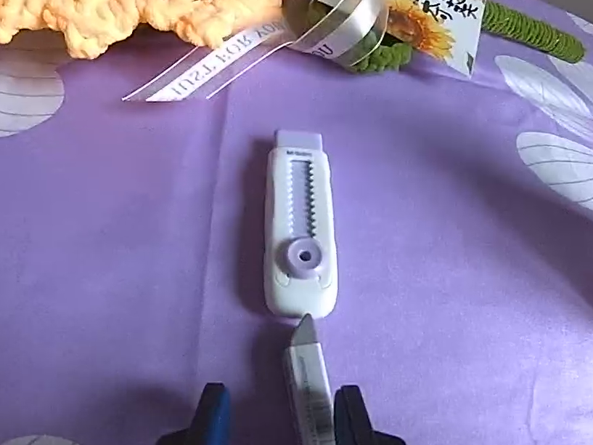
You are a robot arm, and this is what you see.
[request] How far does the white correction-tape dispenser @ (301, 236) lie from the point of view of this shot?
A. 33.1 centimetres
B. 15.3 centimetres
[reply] B
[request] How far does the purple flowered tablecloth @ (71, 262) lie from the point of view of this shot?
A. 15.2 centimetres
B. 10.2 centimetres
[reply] A
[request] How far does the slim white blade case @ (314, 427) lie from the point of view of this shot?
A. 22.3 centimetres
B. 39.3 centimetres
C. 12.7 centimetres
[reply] C
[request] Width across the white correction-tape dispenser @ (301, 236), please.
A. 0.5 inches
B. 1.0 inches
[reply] B
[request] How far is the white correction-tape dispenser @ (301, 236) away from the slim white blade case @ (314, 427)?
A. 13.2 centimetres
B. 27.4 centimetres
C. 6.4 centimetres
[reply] C
